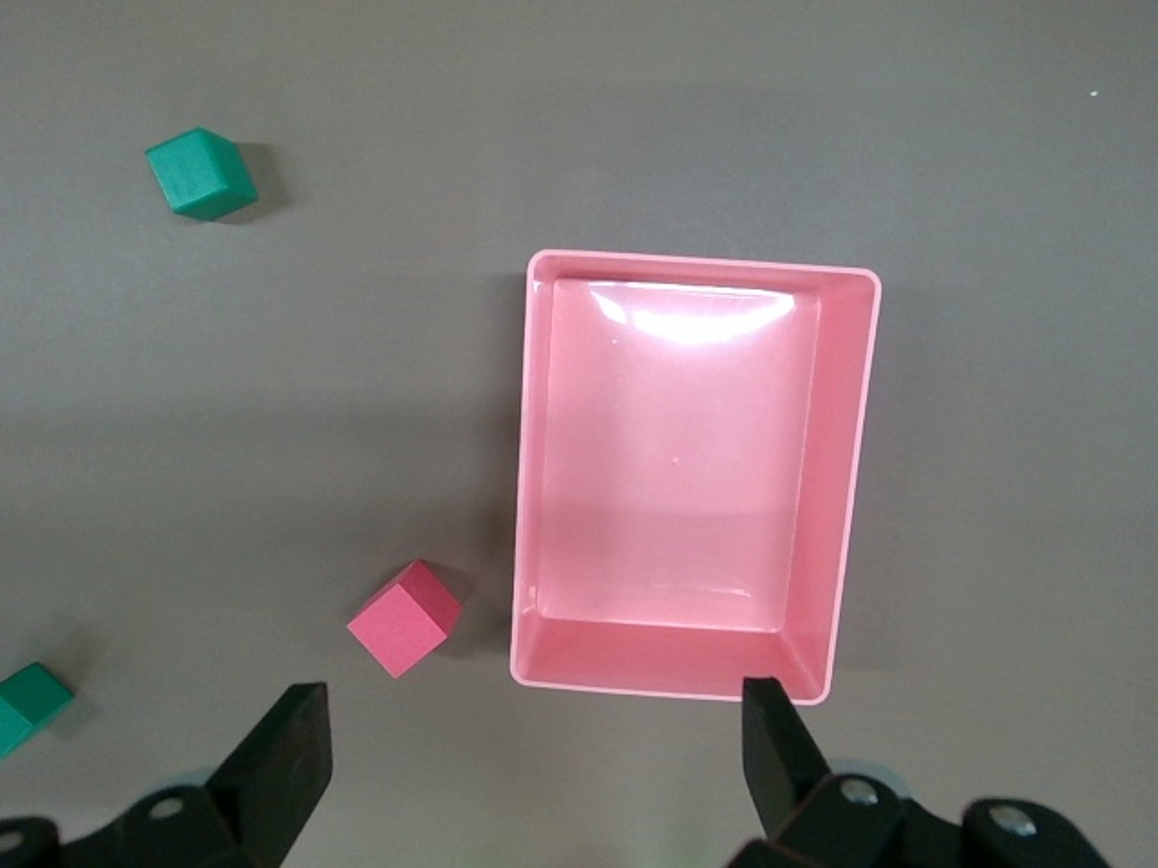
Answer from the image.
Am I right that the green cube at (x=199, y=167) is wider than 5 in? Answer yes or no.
no
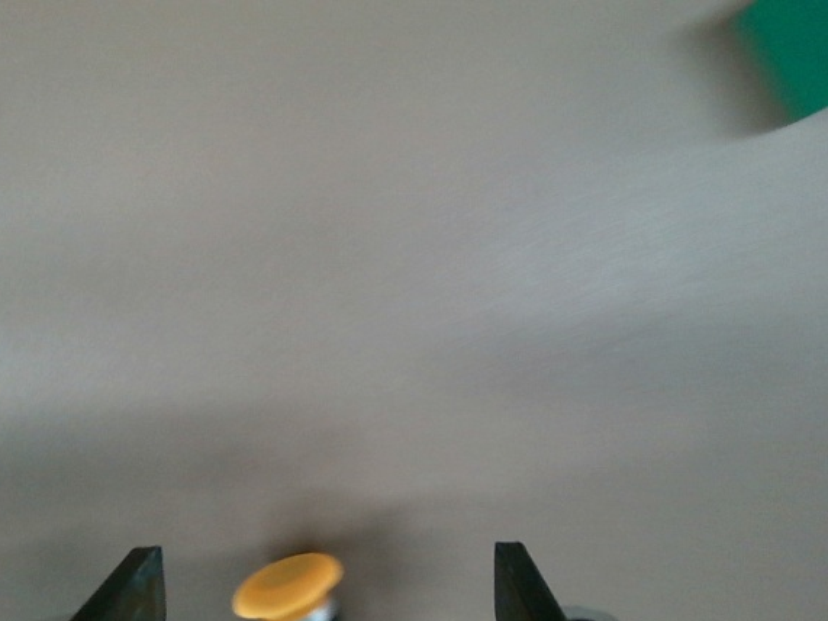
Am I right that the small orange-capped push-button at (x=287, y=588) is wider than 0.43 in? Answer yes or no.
yes
